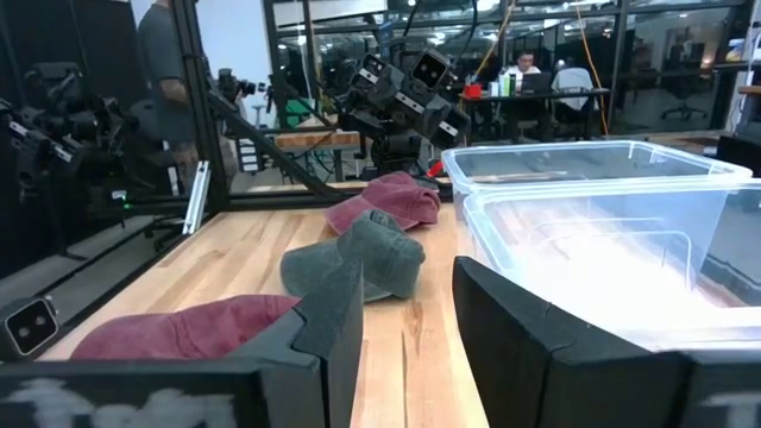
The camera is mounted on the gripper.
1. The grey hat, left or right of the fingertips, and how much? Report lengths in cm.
left: 1.7
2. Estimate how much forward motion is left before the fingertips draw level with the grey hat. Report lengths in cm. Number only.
31.2
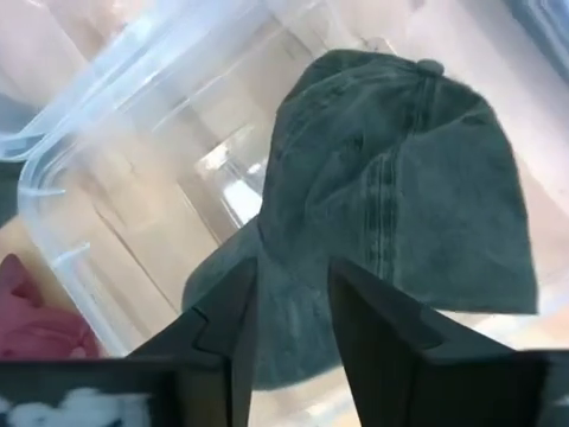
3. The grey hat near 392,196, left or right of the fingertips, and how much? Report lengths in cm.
right: 4.6
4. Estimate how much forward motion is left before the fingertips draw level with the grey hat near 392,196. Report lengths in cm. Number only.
6.7
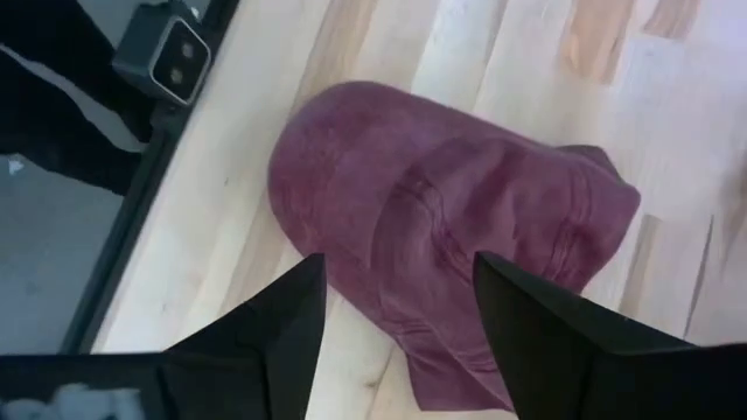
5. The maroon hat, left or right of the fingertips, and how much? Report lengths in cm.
right: 1.1
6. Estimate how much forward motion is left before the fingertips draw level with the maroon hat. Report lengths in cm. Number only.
10.8
